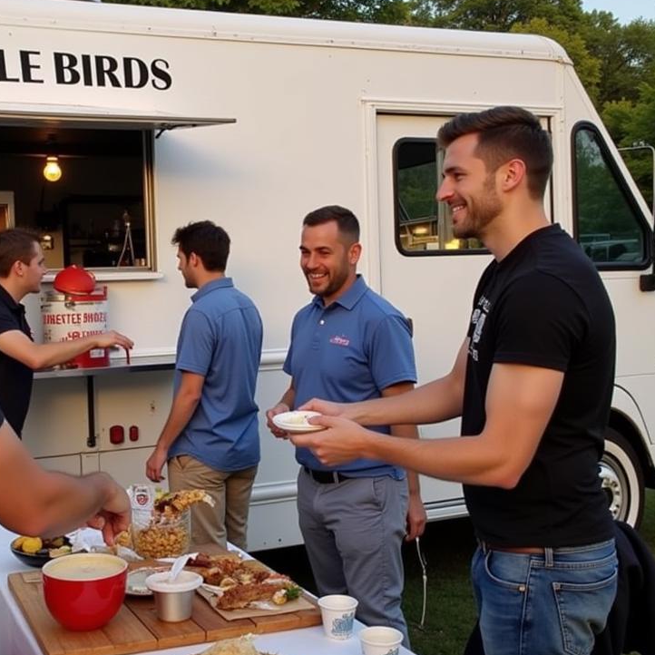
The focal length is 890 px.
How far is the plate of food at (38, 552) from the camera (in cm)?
296.3
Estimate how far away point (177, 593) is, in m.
2.369
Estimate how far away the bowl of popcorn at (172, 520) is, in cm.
292.2
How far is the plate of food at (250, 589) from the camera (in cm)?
251.8
